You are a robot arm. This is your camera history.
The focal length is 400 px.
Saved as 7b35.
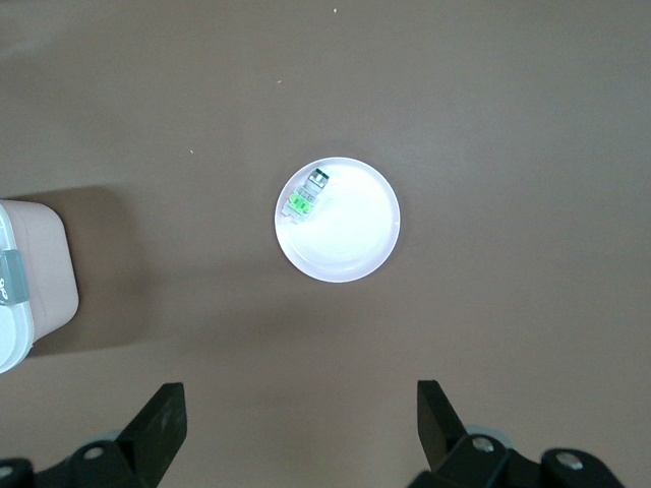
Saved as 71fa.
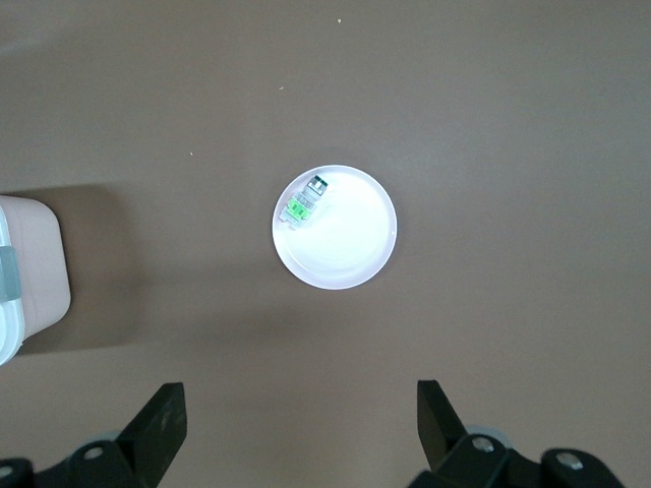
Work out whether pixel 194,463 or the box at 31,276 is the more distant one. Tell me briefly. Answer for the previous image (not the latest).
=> Pixel 194,463 is the more distant one.
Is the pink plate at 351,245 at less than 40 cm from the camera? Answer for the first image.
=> no
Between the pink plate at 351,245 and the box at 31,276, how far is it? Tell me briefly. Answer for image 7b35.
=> I'd say 43.0 cm.
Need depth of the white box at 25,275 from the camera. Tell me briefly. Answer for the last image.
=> 49.8 cm or so.
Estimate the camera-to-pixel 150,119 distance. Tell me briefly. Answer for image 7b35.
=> Maybe 58.8 cm.
